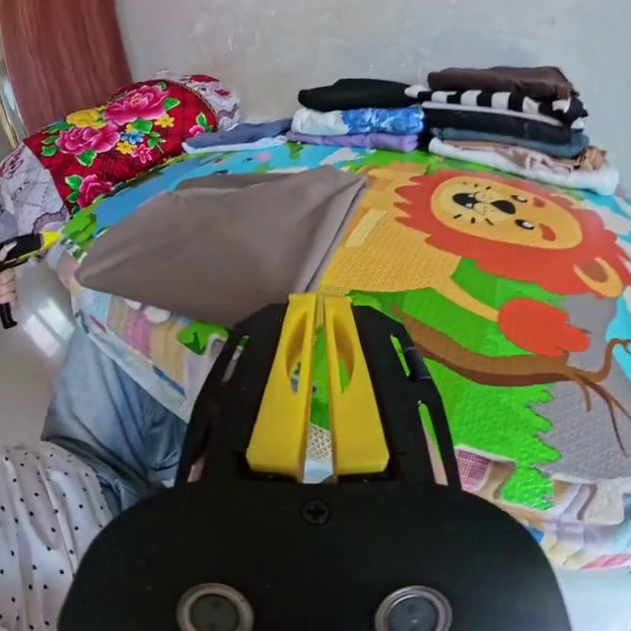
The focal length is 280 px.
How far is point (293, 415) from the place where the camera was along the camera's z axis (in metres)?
0.071

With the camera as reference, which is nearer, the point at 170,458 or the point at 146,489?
the point at 146,489

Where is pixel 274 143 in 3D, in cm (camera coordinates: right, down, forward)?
(-13.7, -56.6, 80.5)

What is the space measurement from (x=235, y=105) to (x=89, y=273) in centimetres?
115.0

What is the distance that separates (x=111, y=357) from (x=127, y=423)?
0.488 ft

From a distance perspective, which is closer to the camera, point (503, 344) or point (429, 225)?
point (503, 344)

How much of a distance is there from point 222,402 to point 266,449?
0.019 metres

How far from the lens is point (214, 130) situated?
1.023 meters

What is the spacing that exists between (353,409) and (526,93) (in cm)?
77.9

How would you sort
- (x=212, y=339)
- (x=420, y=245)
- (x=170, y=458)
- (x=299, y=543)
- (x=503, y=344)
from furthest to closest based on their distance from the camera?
1. (x=170, y=458)
2. (x=420, y=245)
3. (x=212, y=339)
4. (x=503, y=344)
5. (x=299, y=543)

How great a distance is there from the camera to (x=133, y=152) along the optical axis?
0.774 meters

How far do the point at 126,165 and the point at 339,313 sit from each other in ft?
3.550

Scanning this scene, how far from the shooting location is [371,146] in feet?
2.279

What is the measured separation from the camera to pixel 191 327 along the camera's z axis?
0.314m

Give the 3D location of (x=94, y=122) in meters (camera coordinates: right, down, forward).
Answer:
(-0.930, -0.784, 0.754)

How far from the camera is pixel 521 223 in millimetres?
368

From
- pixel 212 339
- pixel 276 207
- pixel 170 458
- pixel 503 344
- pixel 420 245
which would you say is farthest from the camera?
pixel 170 458

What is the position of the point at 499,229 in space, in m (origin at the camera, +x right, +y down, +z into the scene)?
(0.286, -0.130, 0.362)

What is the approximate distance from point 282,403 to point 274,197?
44.2 centimetres

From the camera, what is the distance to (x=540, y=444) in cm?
16.9

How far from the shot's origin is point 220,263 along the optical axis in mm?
365

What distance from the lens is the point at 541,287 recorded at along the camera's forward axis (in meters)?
0.273
